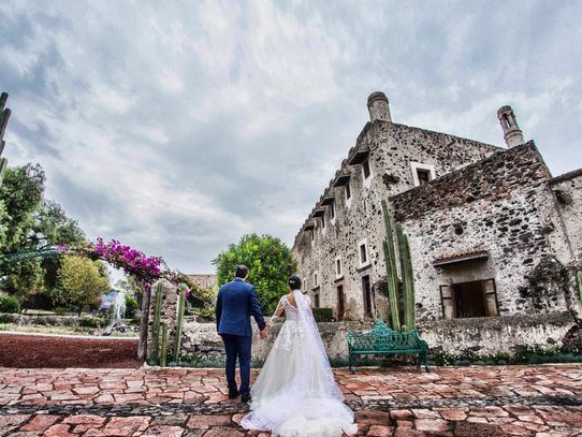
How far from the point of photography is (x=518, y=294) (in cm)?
928

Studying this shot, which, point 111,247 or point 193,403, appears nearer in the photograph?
point 193,403

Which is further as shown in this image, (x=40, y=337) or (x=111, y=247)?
(x=40, y=337)

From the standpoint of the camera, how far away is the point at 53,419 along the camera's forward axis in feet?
9.34

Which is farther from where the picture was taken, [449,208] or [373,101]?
[373,101]

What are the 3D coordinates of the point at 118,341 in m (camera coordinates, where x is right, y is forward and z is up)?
(-6.13, 10.78, -4.39)

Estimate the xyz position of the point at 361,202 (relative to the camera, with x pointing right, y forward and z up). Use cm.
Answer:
(307, 1398, 69)

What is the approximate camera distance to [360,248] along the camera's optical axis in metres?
13.7

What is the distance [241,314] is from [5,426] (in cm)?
238

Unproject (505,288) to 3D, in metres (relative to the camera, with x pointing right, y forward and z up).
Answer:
(6.34, 9.54, -2.09)

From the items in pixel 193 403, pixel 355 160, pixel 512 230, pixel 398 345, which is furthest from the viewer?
pixel 355 160

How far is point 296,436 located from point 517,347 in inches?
257

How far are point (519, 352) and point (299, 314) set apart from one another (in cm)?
577

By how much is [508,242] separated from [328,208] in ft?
31.4

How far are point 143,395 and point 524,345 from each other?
24.7 ft

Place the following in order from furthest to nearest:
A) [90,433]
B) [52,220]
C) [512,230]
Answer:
[52,220] → [512,230] → [90,433]

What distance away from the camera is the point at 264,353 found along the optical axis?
21.5ft

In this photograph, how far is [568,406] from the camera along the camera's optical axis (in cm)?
344

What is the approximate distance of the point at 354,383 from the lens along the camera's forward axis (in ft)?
15.6

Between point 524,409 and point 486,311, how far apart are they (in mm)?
7473

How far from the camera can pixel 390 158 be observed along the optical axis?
1281 cm

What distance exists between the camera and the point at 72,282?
21732 millimetres

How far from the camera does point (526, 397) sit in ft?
12.5
